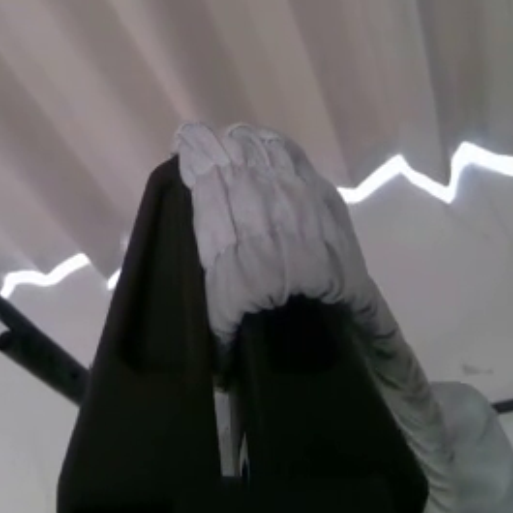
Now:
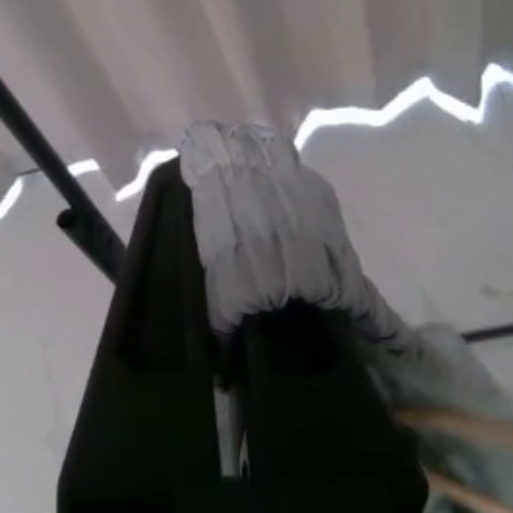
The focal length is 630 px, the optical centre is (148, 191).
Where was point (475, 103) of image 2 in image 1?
[445, 181]
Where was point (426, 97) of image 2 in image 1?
[400, 174]
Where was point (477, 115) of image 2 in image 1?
[449, 193]
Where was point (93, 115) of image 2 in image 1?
[74, 206]
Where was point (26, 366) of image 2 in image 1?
[16, 457]
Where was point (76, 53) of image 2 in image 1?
[51, 150]
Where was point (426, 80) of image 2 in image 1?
[398, 158]
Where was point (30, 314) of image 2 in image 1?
[21, 403]
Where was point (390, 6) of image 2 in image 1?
[349, 92]
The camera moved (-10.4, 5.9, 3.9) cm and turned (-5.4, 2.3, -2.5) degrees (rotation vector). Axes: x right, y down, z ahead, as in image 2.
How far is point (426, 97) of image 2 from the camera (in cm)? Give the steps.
In image 1: (400, 174)
Lens distortion: small
Corrected for the turn = (400, 174) rotated by (5.4, -2.3, 2.5) degrees = (374, 125)
Parallax in x = 374 - 426 = -52 px
Pixels from centre = 374 - 148 = 226 px
Depth = (focal length × move right - pixels from centre × move ahead) / parallax = (630 × (-10.4) - 226 × 3.9) / (-52) = (-6552 - 881.4) / (-52) = -7433.4 / (-52) = 142.9 cm
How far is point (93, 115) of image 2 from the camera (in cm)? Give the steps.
In image 1: (74, 206)
Lens distortion: small
Corrected for the turn = (74, 206) rotated by (5.4, -2.3, 2.5) degrees = (49, 143)
Parallax in x = 49 - 93 = -44 px
Pixels from centre = 49 - 148 = -99 px
Depth = (focal length × move right - pixels from centre × move ahead) / parallax = (630 × (-10.4) - (-99) × 3.9) / (-44) = (-6552 - (-386.1)) / (-44) = -6165.9 / (-44) = 140.1 cm
